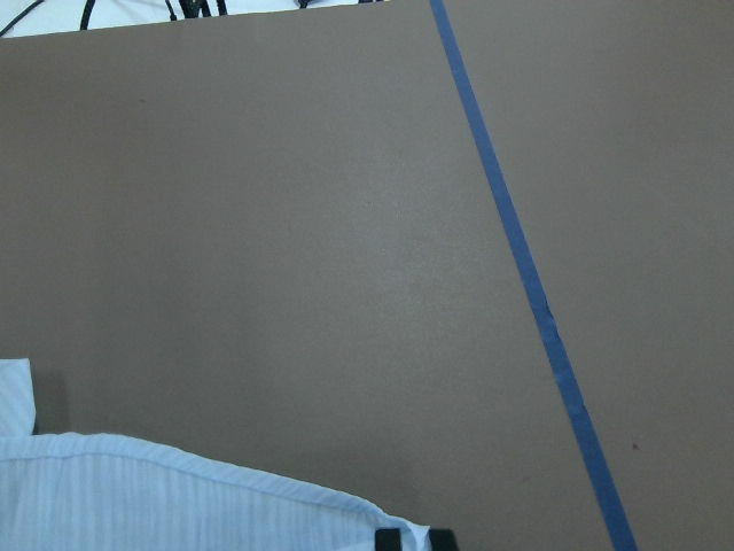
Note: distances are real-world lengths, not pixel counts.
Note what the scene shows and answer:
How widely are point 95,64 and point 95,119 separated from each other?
0.174 ft

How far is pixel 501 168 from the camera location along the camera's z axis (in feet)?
1.083

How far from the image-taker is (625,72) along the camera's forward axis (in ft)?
1.225

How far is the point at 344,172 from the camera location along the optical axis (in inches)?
12.84

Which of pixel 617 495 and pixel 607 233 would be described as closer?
pixel 617 495

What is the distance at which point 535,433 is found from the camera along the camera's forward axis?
0.252 meters

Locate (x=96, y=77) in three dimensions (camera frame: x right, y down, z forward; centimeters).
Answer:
(-18.6, -13.4, 36.3)

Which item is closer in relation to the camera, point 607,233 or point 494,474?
point 494,474

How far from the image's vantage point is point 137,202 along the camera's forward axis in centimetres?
31.3

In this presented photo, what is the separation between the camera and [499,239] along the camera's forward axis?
11.99 inches

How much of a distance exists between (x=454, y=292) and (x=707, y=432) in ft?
0.450

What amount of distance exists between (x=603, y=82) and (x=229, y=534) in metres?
0.360

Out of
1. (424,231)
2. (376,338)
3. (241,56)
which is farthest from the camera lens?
(241,56)

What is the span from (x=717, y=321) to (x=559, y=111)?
0.535 ft

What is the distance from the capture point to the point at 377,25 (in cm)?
39.4

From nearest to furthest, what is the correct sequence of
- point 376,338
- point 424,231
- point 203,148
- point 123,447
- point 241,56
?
point 123,447 → point 376,338 → point 424,231 → point 203,148 → point 241,56

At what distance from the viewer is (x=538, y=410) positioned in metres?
0.257

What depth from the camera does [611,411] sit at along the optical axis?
0.257 m

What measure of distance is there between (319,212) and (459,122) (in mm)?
115

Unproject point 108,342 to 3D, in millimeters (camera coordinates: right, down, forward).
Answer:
(-132, 35, 269)

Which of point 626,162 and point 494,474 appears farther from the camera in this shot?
point 626,162

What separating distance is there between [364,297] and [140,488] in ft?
0.448

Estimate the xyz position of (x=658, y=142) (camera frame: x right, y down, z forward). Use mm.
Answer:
(188, -85, 342)
